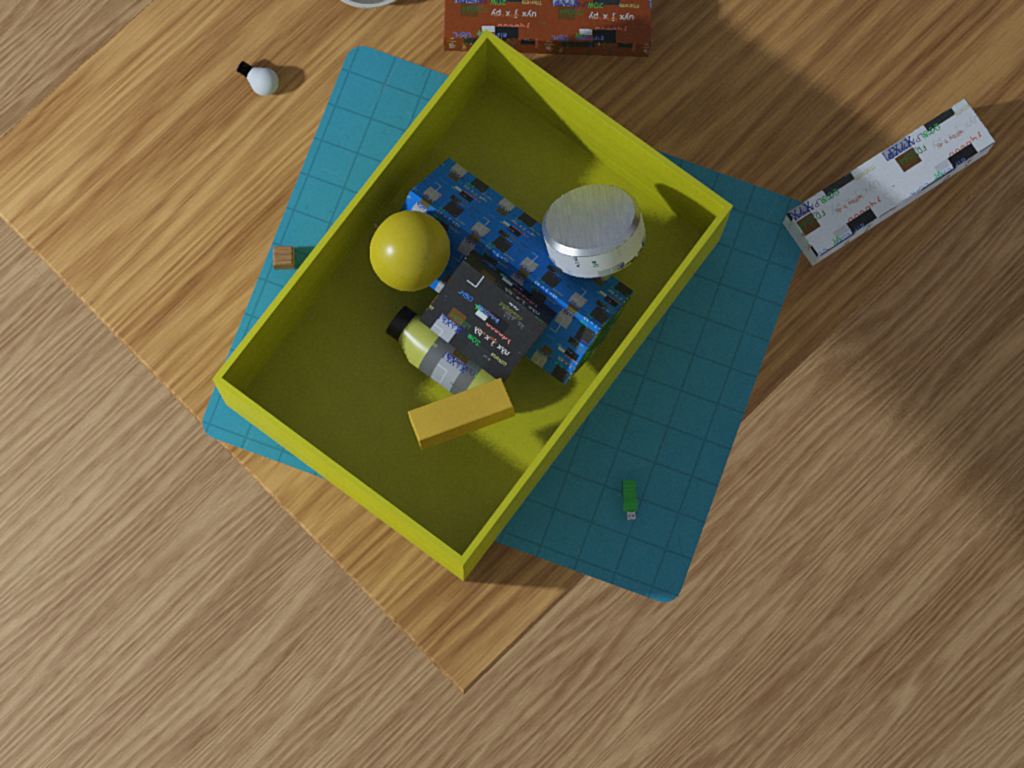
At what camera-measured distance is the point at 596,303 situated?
214.6 cm

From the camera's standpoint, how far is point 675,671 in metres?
2.95

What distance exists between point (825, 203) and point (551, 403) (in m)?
0.30

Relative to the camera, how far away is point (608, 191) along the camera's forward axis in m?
2.15

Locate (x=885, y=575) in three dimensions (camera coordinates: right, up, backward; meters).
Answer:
(0.440, -0.226, -2.978)

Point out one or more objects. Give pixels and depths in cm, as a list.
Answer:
- bulb [259, 78]: 224.6 cm
- cube [283, 257]: 222.1 cm

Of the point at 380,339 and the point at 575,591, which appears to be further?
the point at 575,591

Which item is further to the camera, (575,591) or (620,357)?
(575,591)

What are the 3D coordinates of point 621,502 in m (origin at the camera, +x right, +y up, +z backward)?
(0.096, -0.103, -2.203)

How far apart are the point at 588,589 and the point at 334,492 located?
819 mm

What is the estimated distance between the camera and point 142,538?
2.97 m

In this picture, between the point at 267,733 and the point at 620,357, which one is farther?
the point at 267,733

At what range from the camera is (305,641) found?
295.3 cm

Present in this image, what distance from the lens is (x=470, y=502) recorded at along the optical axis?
2.20 meters

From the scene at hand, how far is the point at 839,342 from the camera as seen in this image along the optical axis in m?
3.03

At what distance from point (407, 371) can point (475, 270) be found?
0.493ft

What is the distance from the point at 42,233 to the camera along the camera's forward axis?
2.24 m

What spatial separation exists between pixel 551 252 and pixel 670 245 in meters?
0.15
